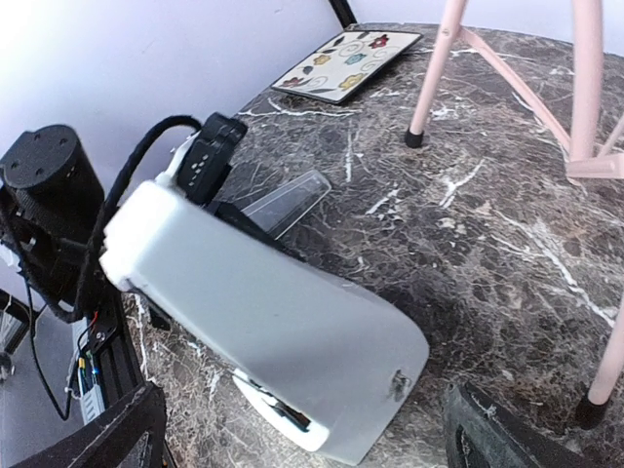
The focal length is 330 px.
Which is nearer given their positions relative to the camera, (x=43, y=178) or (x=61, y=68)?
(x=43, y=178)

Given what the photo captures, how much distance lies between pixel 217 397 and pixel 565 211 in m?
0.34

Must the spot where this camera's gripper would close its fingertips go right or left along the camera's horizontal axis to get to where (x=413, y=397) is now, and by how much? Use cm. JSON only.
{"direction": "right", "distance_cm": 7.5}

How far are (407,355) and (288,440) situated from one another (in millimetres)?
121

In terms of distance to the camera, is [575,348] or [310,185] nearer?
[575,348]

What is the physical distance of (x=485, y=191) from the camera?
0.878ft

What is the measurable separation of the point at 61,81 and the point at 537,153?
2.315 feet

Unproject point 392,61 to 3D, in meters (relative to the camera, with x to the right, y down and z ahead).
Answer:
(0.142, -0.275, 0.471)

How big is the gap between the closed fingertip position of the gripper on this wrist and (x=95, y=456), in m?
0.06

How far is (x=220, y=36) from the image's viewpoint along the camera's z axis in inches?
22.62

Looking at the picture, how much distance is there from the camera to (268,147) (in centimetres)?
47.6

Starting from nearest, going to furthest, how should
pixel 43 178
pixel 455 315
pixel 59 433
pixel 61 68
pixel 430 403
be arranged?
pixel 43 178, pixel 430 403, pixel 455 315, pixel 59 433, pixel 61 68

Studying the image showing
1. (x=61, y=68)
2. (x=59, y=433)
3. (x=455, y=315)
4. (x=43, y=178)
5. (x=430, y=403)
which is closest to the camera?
(x=43, y=178)

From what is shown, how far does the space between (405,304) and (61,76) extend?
2.091 ft

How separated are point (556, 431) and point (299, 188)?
0.34 metres

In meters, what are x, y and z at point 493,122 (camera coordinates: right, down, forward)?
(0.205, -0.121, 0.306)

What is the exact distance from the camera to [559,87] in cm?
28.5

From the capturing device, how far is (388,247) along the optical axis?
0.933 ft

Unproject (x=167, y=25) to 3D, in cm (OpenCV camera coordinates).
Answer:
(-25.5, -39.3, 50.8)

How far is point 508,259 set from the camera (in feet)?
0.73

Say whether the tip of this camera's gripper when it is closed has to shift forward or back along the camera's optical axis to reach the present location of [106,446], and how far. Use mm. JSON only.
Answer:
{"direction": "back", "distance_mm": 33}

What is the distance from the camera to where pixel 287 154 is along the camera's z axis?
44.3cm

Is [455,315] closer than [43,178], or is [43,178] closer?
[43,178]

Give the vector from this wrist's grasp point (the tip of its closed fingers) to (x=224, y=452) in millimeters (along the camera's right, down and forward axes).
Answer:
(-66, 131, 141)

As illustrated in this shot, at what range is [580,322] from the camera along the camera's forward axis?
0.17m

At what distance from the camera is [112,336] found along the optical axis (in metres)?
0.39

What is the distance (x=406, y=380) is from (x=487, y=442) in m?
0.12
